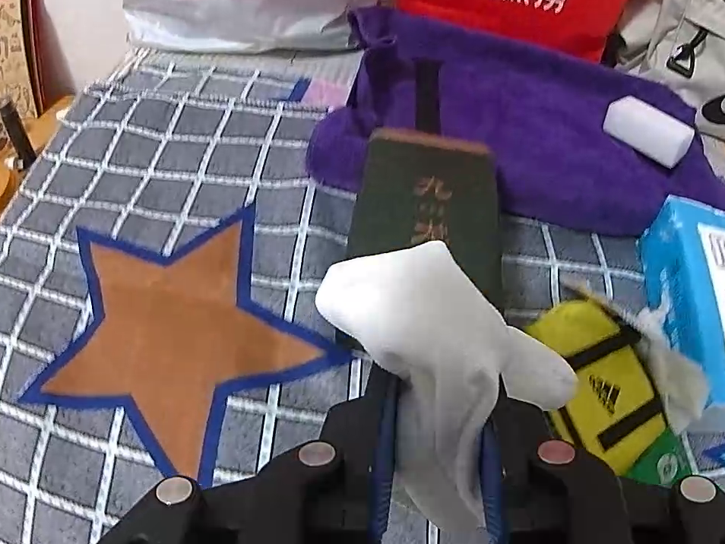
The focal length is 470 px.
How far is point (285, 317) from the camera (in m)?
0.255
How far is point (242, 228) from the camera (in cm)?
28.4
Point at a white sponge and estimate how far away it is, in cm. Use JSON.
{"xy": [650, 125], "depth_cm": 38.8}
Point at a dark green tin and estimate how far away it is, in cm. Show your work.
Position in the image: (425, 205)
Endpoints: (358, 196), (500, 228)
Size in pixels = √((500 - 358)² + (228 - 196)²) = 146 px
True size ≈ 7.7 cm
Distance = focal length · true size / size in pixels = 470 · 7.7 / 146 = 24.8 cm
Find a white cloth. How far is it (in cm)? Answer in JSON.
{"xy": [441, 349], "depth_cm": 9.7}
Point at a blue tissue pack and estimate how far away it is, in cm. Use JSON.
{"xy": [714, 304], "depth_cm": 25.4}
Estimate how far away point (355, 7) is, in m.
0.396
